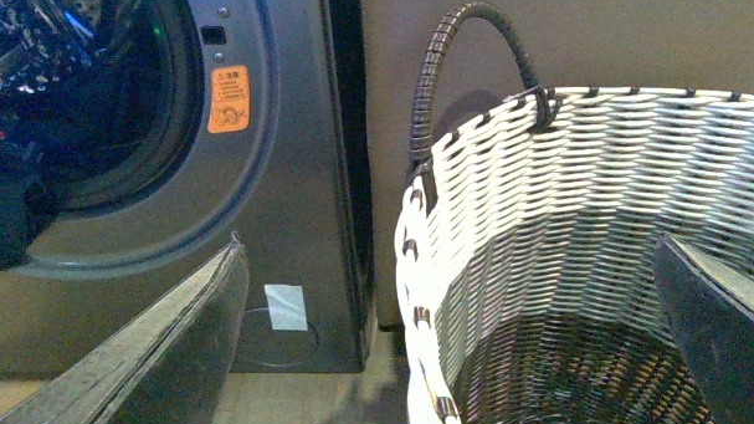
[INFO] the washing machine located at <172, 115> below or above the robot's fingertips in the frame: Above.
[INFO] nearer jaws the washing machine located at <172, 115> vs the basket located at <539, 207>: The basket.
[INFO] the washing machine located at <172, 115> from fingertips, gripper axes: 21.4 cm left, 13.5 cm down, 32.1 cm forward.
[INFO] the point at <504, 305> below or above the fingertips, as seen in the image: Below.
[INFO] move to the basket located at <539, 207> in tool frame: 11.1 cm right, 18.9 cm down, 25.8 cm forward.
